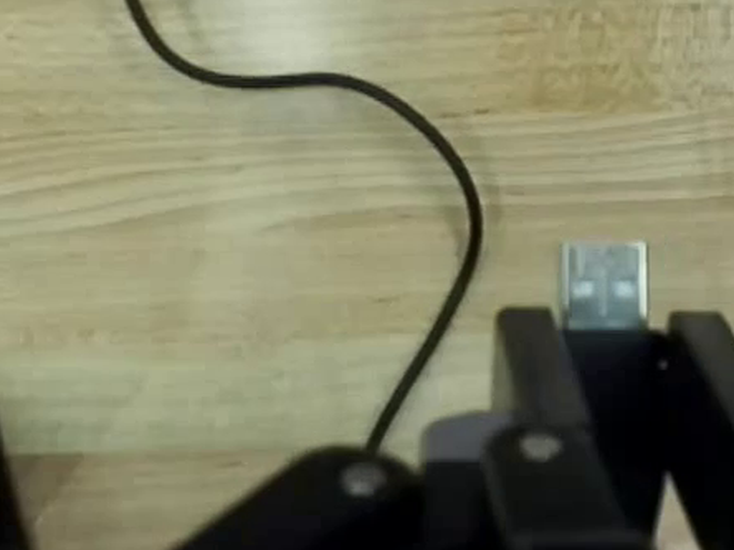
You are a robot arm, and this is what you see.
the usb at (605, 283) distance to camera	17.1cm
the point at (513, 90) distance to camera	28.8cm
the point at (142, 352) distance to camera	29.7cm
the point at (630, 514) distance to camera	16.4cm
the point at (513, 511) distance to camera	11.3cm
